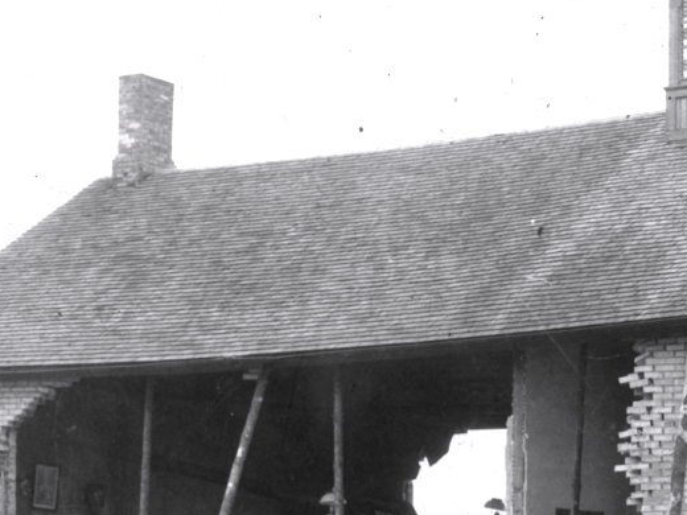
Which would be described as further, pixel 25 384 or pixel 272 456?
pixel 272 456

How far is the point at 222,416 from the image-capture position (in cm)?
2973

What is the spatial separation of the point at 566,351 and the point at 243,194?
771cm

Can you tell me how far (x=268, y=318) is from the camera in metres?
24.1

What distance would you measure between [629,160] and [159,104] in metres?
9.20

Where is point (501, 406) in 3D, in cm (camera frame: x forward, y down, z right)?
(3021, 221, 235)

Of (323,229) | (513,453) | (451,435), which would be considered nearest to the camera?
(513,453)

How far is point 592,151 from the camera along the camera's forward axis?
25.6 m

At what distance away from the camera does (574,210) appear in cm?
2386

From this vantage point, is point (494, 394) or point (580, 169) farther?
point (494, 394)

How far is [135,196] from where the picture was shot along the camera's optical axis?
30.2 meters

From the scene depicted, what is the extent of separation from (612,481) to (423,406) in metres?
6.23

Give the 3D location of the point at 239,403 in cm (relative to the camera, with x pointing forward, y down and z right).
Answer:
(2976, 212, -150)

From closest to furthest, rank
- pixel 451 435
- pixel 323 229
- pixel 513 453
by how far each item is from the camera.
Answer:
1. pixel 513 453
2. pixel 323 229
3. pixel 451 435

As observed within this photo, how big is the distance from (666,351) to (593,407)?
14.3 ft

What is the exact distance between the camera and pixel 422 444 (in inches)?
1241

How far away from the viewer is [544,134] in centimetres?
2693

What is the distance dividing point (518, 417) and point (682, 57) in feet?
19.1

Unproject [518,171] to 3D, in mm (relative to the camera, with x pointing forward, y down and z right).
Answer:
(25906, -1106, 2230)

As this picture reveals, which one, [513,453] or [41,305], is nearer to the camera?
[513,453]

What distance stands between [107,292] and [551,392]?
6.20 meters

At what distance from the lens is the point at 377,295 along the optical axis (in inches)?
928

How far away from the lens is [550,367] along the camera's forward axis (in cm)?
2420
